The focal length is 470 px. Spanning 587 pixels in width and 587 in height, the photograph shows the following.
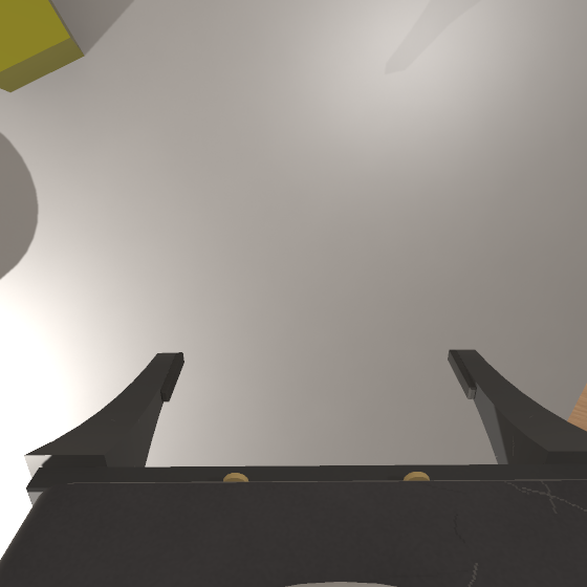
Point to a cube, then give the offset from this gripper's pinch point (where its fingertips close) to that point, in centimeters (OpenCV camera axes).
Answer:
(33, 42), offset (-9.8, -10.7, 1.6)

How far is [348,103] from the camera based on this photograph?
0.760 feet

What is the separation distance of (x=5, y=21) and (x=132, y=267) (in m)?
0.106

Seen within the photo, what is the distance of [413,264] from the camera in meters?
0.267

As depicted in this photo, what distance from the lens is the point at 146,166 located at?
21.5cm

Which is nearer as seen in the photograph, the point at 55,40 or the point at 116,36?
the point at 55,40

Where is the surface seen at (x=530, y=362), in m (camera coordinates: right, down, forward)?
(0.157, 0.046, 0.311)

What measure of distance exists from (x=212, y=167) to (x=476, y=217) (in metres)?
0.152

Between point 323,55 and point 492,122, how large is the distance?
102mm

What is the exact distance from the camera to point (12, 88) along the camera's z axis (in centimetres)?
18.9

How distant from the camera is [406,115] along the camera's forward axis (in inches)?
9.50

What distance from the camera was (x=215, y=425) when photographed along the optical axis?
10.30 inches

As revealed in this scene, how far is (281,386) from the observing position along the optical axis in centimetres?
26.6

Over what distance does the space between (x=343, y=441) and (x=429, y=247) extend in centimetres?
12.8

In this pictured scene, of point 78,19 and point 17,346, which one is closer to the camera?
point 78,19

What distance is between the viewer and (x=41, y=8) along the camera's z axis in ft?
0.529

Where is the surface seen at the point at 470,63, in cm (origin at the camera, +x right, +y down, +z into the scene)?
(9.2, -11.9, 24.3)

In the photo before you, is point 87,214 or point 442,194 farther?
point 442,194
